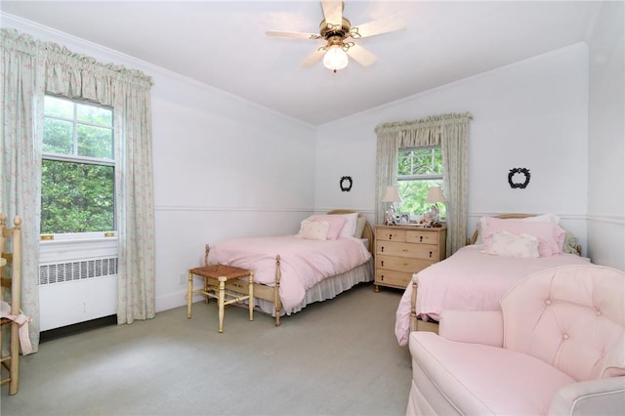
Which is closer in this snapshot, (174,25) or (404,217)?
(174,25)

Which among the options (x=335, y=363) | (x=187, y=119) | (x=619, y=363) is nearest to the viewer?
(x=619, y=363)

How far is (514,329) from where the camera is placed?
152cm

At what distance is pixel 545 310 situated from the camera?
149 cm

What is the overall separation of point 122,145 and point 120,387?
2111 mm

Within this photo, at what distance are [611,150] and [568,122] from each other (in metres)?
1.04

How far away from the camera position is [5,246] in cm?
229

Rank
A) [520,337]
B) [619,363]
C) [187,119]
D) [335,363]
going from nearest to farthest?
[619,363] → [520,337] → [335,363] → [187,119]

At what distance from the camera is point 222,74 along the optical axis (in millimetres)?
3447

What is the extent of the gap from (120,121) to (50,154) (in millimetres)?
637

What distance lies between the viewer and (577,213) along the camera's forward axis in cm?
321

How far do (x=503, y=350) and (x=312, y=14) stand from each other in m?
2.59

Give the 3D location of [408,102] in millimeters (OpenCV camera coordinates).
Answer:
(1416, -1560, 4414)

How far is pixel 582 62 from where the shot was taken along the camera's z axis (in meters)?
3.16

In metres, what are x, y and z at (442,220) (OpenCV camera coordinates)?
(1.80, 0.17, 4.14)

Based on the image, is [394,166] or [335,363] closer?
[335,363]

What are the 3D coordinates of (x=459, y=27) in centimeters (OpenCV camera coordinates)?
(129, -158, 263)

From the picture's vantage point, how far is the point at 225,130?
396cm

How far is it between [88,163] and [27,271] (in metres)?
1.05

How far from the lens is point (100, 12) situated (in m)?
2.34

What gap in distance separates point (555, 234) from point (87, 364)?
4.19 m

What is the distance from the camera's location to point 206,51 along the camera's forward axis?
9.64 ft

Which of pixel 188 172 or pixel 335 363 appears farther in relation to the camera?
pixel 188 172
